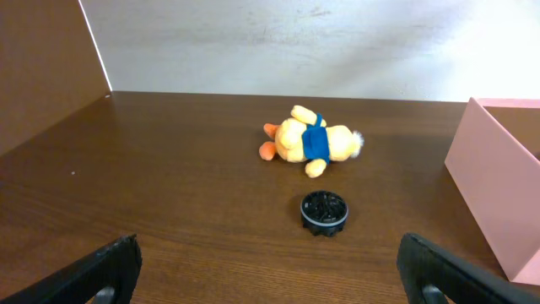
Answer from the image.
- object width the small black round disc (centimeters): 5
